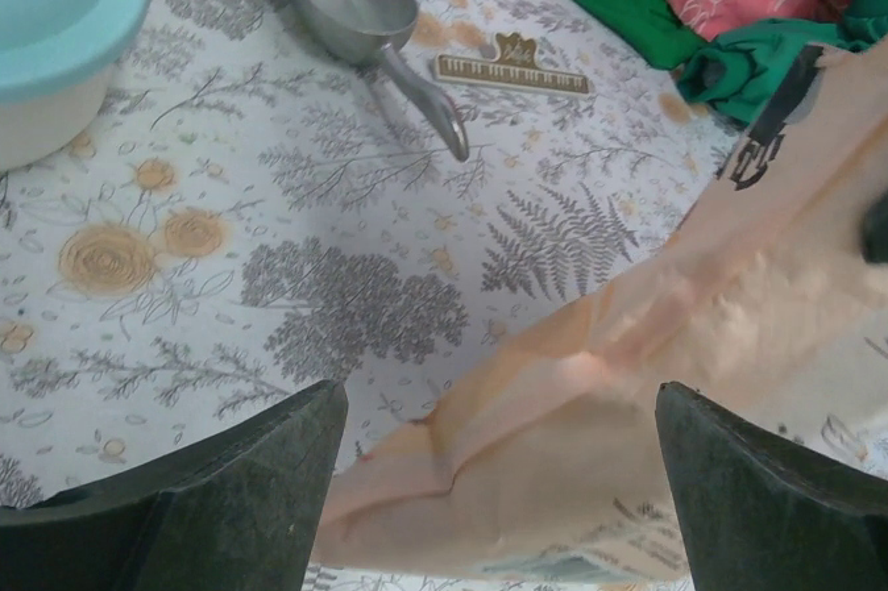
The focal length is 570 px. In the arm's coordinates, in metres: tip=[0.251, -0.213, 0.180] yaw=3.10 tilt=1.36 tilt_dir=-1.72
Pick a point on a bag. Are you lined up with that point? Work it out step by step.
Bag: pixel (509, 490)
Where the gripper would land if it went straight down: (456, 423)
Error right in the image ≈ 0.014 m
Error up in the image ≈ -0.020 m
Image right, in the arm's axes = (cos(yaw), sin(yaw)) = (cos(3.10), sin(3.10)) = (-0.999, 0.042)
Image up, in the arm's axes = (-sin(yaw), cos(yaw)) = (-0.042, -0.999)
Move = error right * image right + error up * image up = 0.014 * (-0.999, 0.042) + (-0.020) * (-0.042, -0.999) = (-0.013, 0.021) m
New position = tip + move = (0.251, -0.213) + (-0.013, 0.021) = (0.238, -0.192) m
Length of the move = sqrt((-0.013)^2 + 0.021^2) = 0.025 m
Lined up (within 0.02 m)? 0.025 >= 0.02, so no
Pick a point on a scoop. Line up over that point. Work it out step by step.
Scoop: pixel (349, 32)
Where the gripper would land if it went straight down: (456, 423)
Error right in the image ≈ -0.047 m
Error up in the image ≈ 0.280 m
Image right, in the arm's axes = (cos(yaw), sin(yaw)) = (cos(3.10), sin(3.10)) = (-0.999, 0.042)
Image up, in the arm's axes = (-sin(yaw), cos(yaw)) = (-0.042, -0.999)
Move = error right * image right + error up * image up = -0.047 * (-0.999, 0.042) + 0.280 * (-0.042, -0.999) = (0.035, -0.282) m
New position = tip + move = (0.251, -0.213) + (0.035, -0.282) = (0.286, -0.495) m
Length of the move = sqrt(0.035^2 + (-0.282)^2) = 0.284 m
Already lined up (within 0.02 m)? 0.284 >= 0.02, so no
